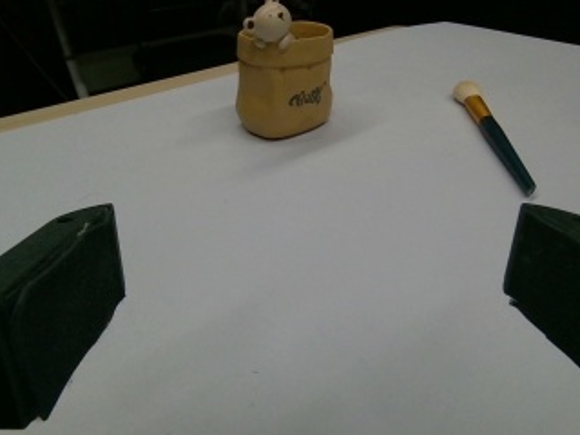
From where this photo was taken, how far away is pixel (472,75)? Close to 44.7 cm.
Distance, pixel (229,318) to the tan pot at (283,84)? My estimate is 19.2 cm.
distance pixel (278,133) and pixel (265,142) Best guess: 1.3 cm.
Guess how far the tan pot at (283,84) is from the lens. Roughly 30.3 cm.
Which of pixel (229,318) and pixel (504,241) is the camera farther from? Pixel (504,241) is further.
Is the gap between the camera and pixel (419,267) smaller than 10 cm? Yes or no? no
